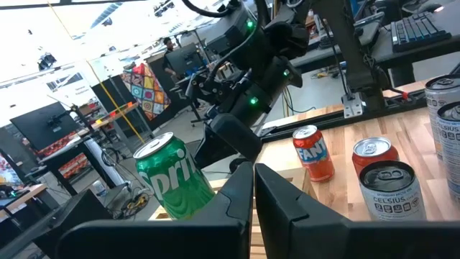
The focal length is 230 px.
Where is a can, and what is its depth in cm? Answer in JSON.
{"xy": [309, 139], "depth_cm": 49.0}
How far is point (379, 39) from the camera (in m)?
1.06
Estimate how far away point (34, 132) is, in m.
2.55
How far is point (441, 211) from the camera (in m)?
0.35
